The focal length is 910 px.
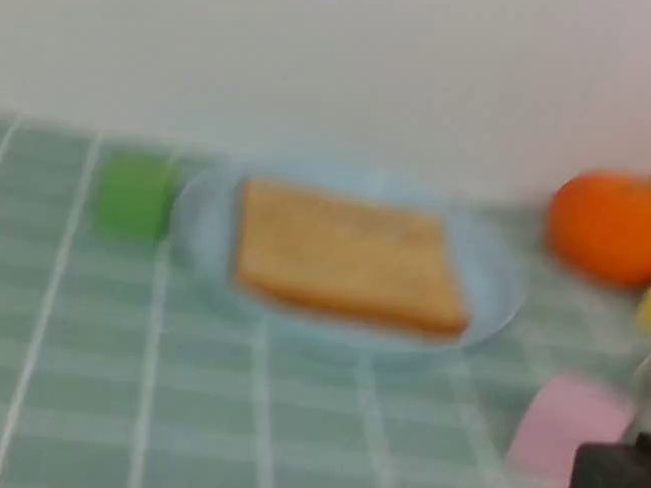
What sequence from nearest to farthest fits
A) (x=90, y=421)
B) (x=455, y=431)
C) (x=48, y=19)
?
(x=90, y=421) → (x=455, y=431) → (x=48, y=19)

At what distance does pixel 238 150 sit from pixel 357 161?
78 millimetres

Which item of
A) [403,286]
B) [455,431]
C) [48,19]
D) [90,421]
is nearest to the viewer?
[90,421]

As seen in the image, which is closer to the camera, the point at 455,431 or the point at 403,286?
the point at 455,431

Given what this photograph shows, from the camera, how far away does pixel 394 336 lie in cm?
43.1

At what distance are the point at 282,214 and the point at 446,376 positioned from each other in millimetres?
127

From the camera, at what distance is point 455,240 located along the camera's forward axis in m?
0.53

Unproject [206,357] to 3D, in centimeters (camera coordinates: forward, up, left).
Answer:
(39.3, -5.0, 5.2)

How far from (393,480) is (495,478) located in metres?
0.05

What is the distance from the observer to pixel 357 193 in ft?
1.82

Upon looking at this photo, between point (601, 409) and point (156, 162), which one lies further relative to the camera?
point (156, 162)

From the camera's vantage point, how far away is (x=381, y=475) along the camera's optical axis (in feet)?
1.17

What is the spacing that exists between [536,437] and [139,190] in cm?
22.4

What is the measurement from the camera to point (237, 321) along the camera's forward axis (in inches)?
16.66

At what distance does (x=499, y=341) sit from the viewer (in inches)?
18.46

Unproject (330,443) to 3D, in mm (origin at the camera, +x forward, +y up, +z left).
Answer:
(364, -80, -2)

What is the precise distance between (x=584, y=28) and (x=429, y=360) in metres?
0.25

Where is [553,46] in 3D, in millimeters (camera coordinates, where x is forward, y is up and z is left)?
(567, 119, -137)

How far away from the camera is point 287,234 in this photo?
46.9 cm

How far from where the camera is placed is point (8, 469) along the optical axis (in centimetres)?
30.7

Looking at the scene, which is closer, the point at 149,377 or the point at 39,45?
the point at 149,377

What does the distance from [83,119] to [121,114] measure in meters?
0.02

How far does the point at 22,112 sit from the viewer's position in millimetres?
555
